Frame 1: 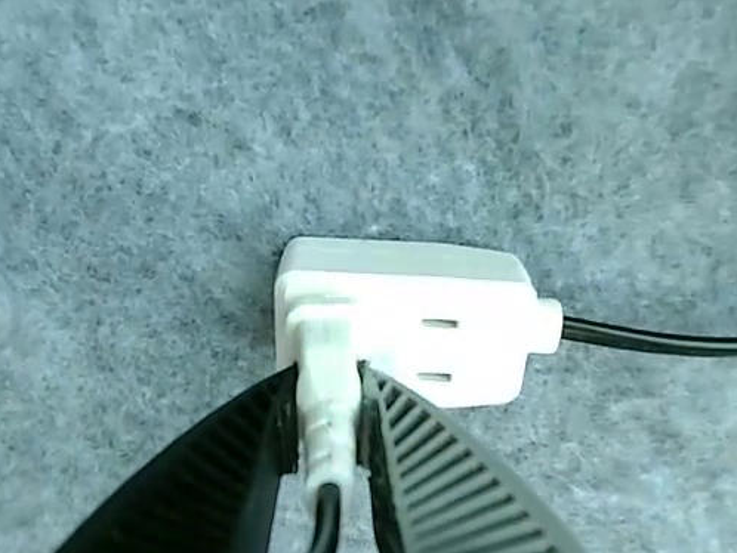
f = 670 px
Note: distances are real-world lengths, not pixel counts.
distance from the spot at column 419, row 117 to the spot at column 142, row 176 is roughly 5.5 cm
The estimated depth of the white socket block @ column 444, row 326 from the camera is 13.2 cm.
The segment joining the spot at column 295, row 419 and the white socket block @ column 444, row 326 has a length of 3.4 cm.
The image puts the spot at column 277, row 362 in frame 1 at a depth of 13.9 cm.
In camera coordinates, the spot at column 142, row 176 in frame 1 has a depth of 13.1 cm.
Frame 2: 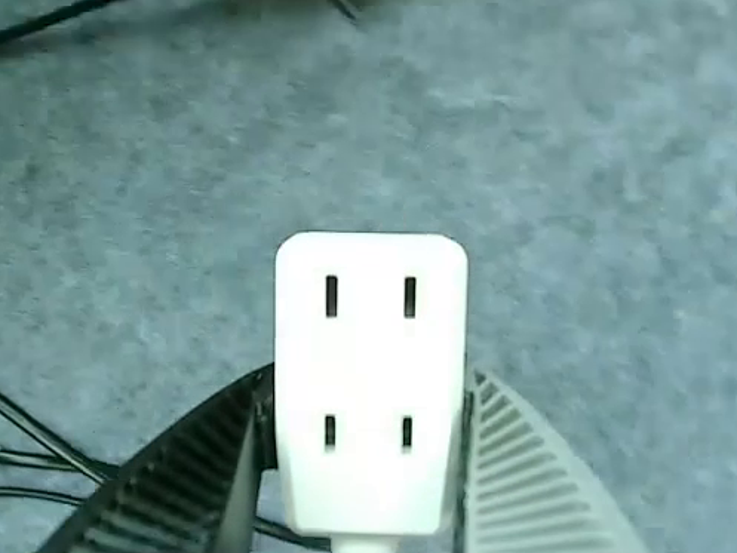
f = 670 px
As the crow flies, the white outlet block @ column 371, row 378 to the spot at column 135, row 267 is 13.1 cm.
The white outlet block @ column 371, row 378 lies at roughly 11.6 cm from the camera.
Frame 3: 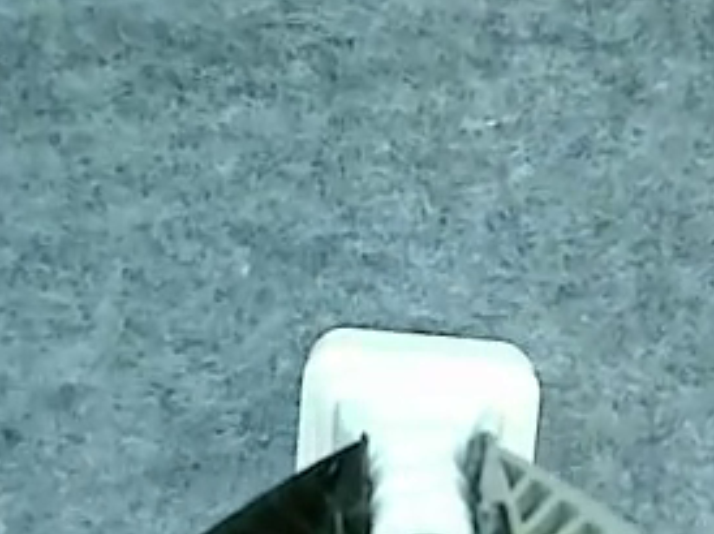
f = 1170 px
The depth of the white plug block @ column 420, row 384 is 15.1 cm.
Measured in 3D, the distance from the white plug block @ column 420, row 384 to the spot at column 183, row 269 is 3.4 cm.
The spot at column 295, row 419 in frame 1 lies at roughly 12.2 cm from the camera.
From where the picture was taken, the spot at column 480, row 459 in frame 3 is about 13.3 cm away.
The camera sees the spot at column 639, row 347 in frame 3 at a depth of 15.2 cm.
